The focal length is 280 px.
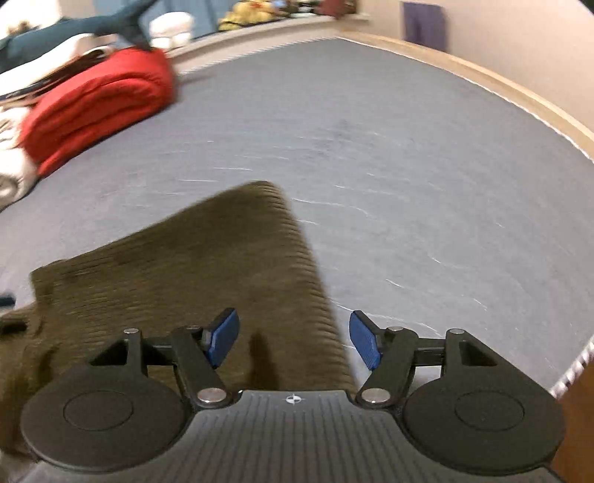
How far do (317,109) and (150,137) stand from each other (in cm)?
40.9

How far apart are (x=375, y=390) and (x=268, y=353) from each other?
0.454ft

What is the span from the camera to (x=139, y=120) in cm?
72.4

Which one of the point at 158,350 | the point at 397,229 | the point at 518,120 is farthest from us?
the point at 518,120

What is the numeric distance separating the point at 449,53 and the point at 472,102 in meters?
0.828

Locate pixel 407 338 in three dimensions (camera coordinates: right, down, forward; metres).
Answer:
(0.038, 0.031, 0.087)

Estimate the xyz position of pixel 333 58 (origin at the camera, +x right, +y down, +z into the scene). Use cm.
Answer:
(12.4, -66.4, 79.1)

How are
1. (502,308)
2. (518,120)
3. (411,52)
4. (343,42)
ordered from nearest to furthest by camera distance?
(502,308)
(518,120)
(411,52)
(343,42)

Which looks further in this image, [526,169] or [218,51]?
[218,51]

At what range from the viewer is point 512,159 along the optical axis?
0.318 metres

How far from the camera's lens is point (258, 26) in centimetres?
101.5

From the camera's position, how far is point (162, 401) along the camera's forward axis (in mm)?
51

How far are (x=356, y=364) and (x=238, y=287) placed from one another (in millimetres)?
110

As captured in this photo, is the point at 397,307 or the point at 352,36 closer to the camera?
the point at 397,307

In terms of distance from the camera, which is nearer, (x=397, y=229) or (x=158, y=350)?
(x=158, y=350)

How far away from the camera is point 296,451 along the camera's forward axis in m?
0.041

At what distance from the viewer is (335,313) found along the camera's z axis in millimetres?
216

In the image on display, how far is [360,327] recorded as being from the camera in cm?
11.2

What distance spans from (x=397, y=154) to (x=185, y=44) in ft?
4.120

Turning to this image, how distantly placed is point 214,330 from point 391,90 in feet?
2.047

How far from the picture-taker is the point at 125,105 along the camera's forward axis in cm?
64.7

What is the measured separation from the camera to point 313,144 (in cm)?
39.6

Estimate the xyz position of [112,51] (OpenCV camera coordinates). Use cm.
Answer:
(-63.4, -67.8, 59.6)
